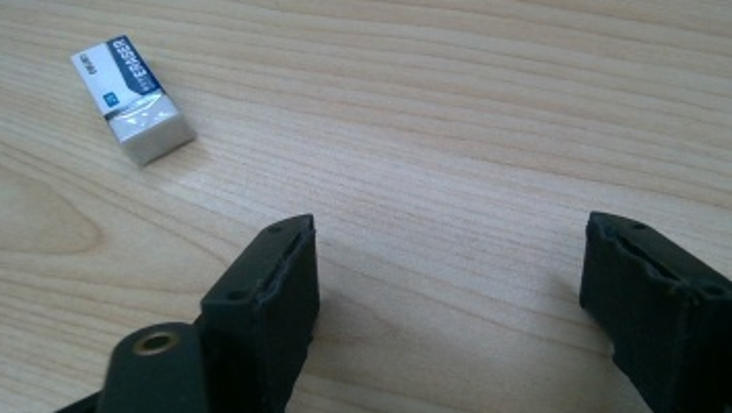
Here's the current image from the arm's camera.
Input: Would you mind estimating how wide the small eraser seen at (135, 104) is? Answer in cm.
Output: About 1.7 centimetres.
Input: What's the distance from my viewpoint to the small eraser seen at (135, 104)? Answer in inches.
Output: Depth: 4.9 inches.
